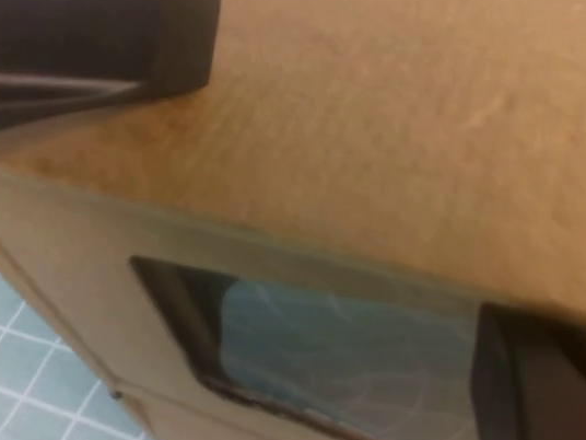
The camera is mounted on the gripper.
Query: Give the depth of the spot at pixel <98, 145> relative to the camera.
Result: 12.5 cm
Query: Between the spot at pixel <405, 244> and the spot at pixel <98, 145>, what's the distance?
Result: 6.1 cm
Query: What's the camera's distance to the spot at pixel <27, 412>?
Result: 44.3 cm
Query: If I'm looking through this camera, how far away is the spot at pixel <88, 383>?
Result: 44.9 cm
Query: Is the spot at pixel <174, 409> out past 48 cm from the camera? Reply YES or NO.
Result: NO
